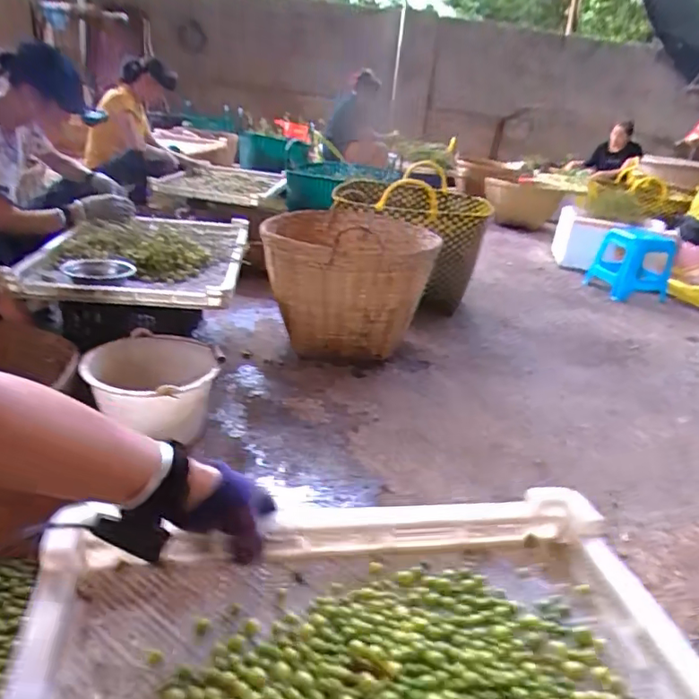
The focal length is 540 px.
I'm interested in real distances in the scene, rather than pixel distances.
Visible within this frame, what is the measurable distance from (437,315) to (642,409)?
893mm

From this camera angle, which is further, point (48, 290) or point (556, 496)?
point (48, 290)

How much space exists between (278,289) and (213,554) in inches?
49.24

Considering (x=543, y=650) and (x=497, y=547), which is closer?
(x=543, y=650)

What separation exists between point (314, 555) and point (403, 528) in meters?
0.107

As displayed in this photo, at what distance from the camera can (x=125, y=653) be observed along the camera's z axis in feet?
1.531

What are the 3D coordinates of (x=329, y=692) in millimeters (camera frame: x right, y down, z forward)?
(-17, 292, 456)

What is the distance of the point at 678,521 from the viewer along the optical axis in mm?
1304

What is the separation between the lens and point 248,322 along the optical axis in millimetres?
2061

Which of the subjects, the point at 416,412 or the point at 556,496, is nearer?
the point at 556,496

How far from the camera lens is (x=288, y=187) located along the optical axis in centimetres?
280.3

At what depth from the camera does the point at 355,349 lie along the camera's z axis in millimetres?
1792

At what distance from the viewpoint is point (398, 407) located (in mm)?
1632

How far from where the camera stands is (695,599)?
1.085 metres

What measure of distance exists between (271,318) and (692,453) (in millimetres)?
1485

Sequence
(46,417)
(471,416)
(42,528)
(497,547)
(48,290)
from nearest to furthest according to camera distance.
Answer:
(46,417), (42,528), (497,547), (48,290), (471,416)

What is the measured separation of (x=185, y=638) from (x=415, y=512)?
0.277 m

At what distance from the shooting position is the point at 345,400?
1.655m

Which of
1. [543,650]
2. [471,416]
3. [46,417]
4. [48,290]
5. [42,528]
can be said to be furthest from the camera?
[471,416]

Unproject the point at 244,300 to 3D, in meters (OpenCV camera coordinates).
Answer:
(-0.460, -0.213, 2.338)

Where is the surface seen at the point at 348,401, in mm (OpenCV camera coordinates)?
(-4, 158, 1640)

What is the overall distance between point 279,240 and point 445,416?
72.2 cm

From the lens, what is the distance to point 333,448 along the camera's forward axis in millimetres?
1413
